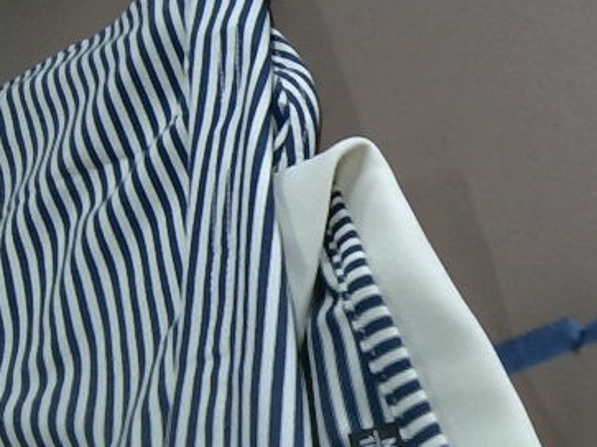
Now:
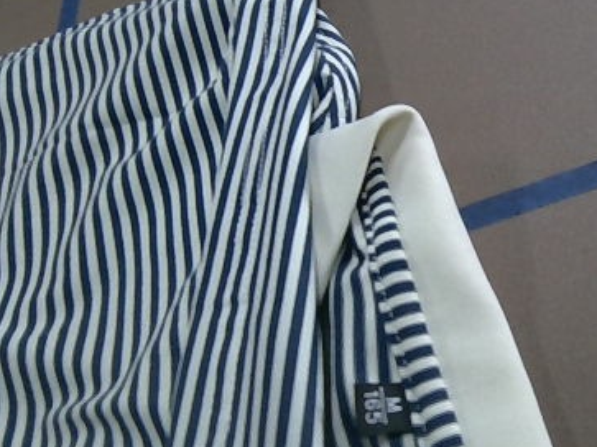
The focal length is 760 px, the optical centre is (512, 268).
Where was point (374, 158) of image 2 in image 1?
moved
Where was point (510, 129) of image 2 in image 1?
out of view
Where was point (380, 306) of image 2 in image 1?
moved
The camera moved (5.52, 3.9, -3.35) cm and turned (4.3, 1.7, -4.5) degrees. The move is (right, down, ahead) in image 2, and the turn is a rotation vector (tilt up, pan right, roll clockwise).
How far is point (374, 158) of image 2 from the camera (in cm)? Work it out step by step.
Same point in image 1: it moved, so can't triangulate
Estimated depth ≈ 23.3 cm
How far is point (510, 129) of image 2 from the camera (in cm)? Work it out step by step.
Same point in image 1: out of view, so can't triangulate
Estimated depth ≈ 24.9 cm
